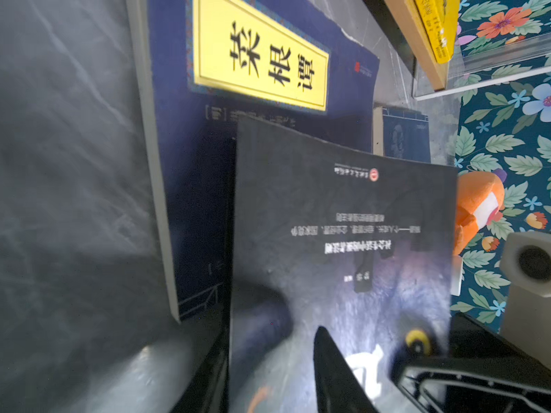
[INFO] true distance the spot at (430,250) to the spot at (65,342): 18 cm.
[INFO] camera-to-spot at (506,167) distance: 60 cm.
[INFO] depth reading for the spot at (282,164): 10 cm.
[INFO] distance the spot at (110,234) to the spot at (282,164): 7 cm.
[INFO] viewer distance to the spot at (527,208): 57 cm.
[INFO] camera-to-spot at (110,234) distance: 8 cm.
[INFO] the spot at (61,200) / the spot at (527,208) distance: 85 cm.
[INFO] depth to the spot at (61,200): 7 cm.
